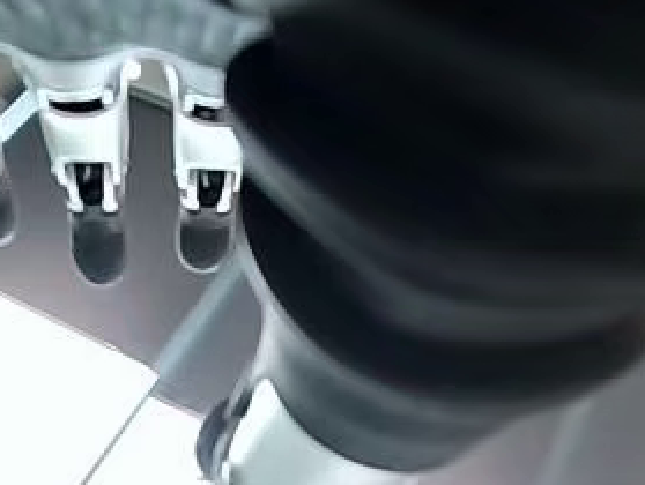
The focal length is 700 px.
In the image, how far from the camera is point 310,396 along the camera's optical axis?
0.137m

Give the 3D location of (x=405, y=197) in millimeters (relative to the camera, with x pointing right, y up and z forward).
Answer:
(8, 4, 79)

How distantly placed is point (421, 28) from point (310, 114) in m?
0.016

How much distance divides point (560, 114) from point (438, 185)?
0.53 inches

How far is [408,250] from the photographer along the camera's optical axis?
84 mm

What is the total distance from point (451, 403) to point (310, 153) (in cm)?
4.9

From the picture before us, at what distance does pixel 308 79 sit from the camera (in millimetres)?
74

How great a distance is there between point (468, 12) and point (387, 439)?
0.312 ft

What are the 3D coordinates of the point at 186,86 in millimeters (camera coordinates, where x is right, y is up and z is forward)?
(-18, 20, 91)

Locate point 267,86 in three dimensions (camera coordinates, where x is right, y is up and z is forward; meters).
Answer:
(-0.006, 0.016, 0.077)

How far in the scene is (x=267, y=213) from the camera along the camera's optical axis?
0.100 meters

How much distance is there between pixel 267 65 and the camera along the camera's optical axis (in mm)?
77

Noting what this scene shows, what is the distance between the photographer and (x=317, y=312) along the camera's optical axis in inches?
3.85

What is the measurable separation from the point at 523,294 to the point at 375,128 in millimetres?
28

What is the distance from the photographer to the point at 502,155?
0.239ft

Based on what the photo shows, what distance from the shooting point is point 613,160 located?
7.2cm

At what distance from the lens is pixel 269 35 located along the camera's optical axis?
0.245 ft

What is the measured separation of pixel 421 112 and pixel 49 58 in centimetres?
4.7
